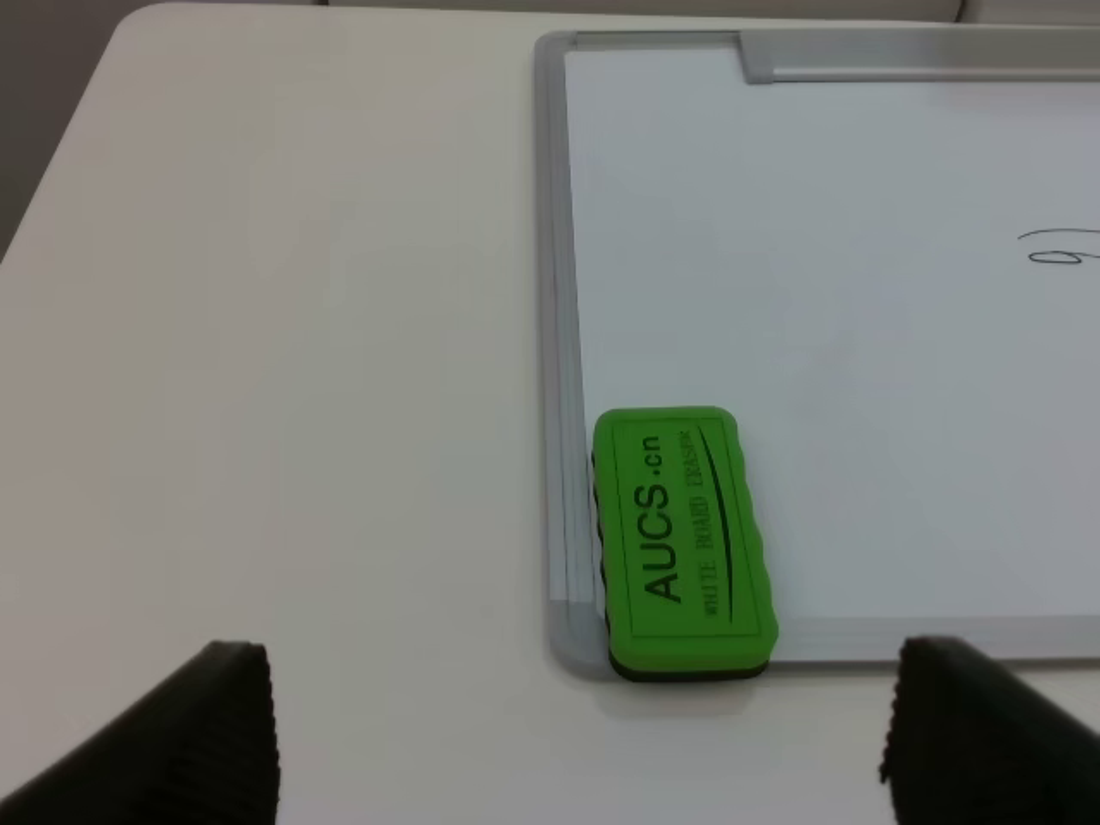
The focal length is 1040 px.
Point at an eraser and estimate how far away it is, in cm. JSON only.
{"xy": [684, 574], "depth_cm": 31.3}
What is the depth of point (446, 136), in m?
0.498
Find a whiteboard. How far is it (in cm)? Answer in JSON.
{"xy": [803, 256], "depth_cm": 45.1}
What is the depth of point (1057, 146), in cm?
50.0
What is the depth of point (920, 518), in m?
0.372
